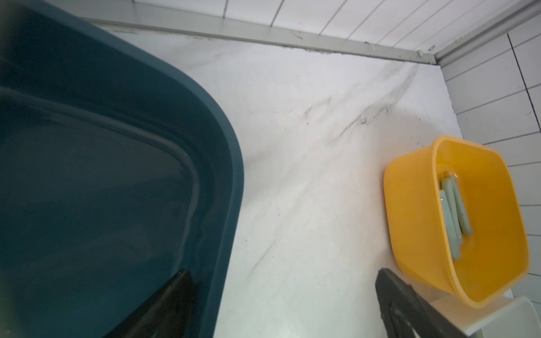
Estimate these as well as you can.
Depth check: which is nearer the camera, point (381, 48) or point (197, 159)?
point (197, 159)

Is it the case that point (66, 149) is closer to the camera than point (249, 287)?
yes

I need to know which is nearer the camera, point (489, 54) or point (261, 136).
point (261, 136)

Any idea how far point (66, 149) is from point (261, 136) in cm? No need to be exact.
13cm

Less than 40cm between the lens and point (399, 167)?
yes

